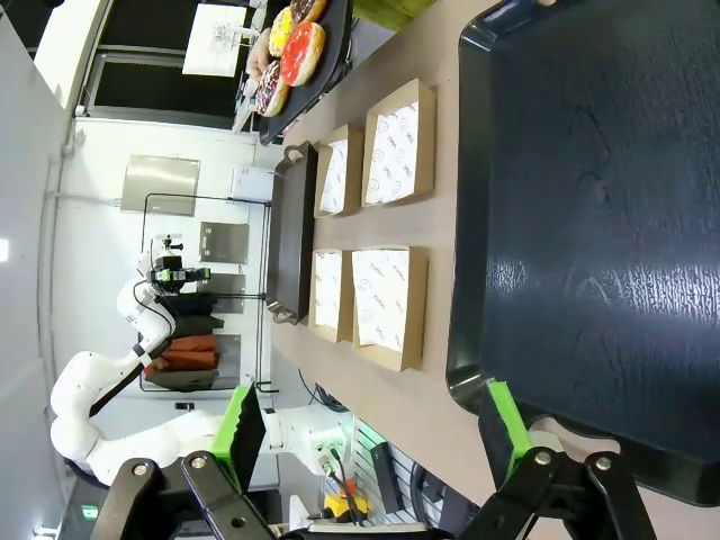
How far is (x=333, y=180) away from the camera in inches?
27.71

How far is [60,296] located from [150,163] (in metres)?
1.485

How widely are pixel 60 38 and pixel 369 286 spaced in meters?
3.715

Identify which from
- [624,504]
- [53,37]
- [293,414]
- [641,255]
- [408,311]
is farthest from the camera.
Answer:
[53,37]

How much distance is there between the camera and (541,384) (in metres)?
0.304

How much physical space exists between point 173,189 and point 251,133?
921mm

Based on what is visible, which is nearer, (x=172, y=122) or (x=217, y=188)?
(x=172, y=122)

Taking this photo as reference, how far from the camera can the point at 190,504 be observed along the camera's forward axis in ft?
0.317

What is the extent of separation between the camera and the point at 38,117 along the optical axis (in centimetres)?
214.6

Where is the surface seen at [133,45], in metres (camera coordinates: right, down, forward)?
(-2.102, -2.157, 2.920)

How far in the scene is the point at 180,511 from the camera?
0.317 ft

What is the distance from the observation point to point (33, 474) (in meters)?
2.247

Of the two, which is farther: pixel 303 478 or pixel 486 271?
pixel 303 478

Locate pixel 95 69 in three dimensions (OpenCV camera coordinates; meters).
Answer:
(-2.428, -1.918, 2.814)

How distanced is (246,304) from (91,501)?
2.621m

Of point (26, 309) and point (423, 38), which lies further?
point (26, 309)

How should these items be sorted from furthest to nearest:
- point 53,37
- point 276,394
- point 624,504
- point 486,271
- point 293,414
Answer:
point 276,394 → point 53,37 → point 293,414 → point 486,271 → point 624,504

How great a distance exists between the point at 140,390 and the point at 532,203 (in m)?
4.075

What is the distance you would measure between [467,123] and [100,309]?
3848mm

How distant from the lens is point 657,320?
0.219m

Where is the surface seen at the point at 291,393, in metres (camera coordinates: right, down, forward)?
(-0.615, 1.009, 3.503)

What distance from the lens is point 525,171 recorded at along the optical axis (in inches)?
12.94

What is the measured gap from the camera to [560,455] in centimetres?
9.3
